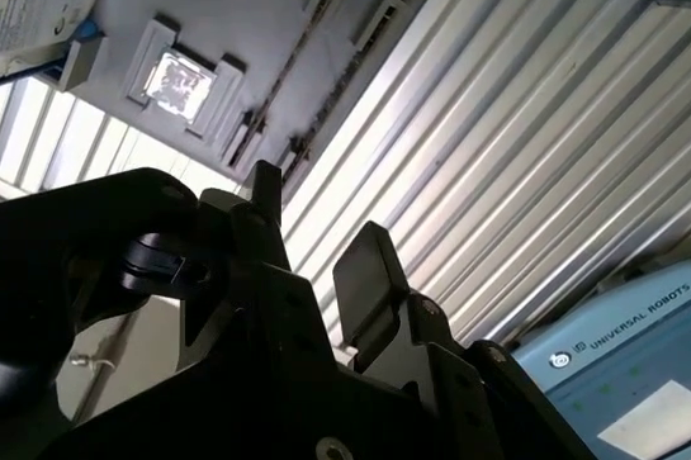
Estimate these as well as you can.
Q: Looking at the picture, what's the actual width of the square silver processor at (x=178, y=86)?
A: 37 mm
